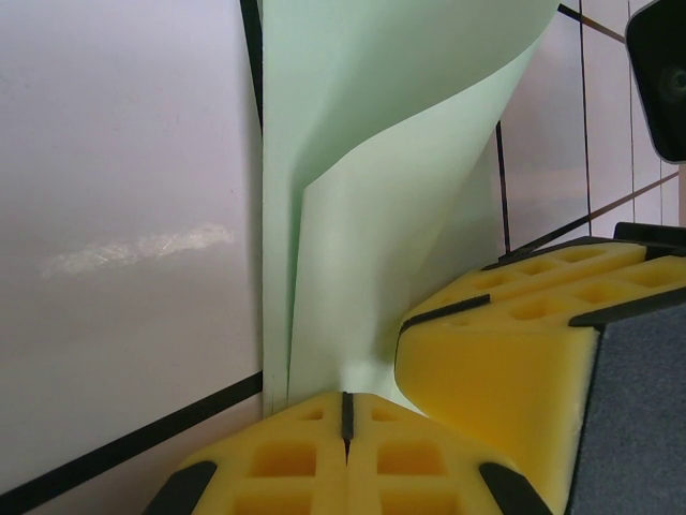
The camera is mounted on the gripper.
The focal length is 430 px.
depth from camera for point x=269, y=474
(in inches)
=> 2.9
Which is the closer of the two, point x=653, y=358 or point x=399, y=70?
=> point x=653, y=358
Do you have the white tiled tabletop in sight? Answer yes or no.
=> yes
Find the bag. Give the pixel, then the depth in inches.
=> no bag in view
